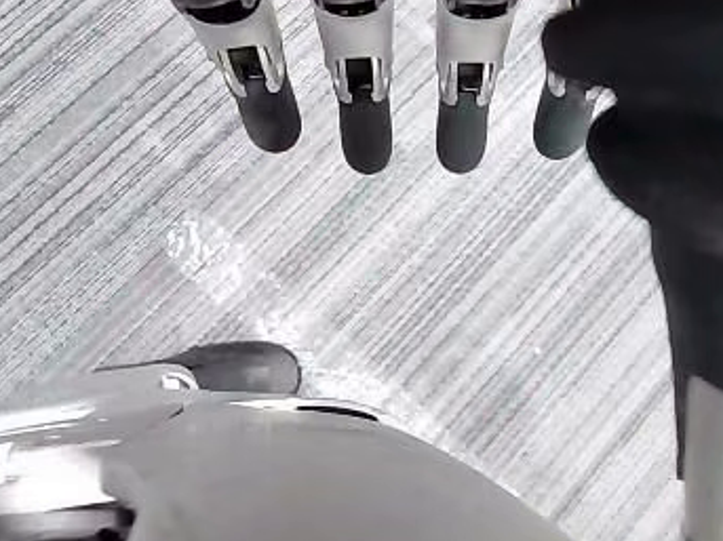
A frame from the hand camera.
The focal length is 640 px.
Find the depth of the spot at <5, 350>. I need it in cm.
54.3 cm
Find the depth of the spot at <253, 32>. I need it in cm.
14.6 cm
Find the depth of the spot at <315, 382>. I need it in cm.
56.0 cm
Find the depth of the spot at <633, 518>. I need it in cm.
60.0 cm
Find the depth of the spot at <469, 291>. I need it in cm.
58.5 cm
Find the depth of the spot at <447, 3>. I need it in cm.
14.4 cm
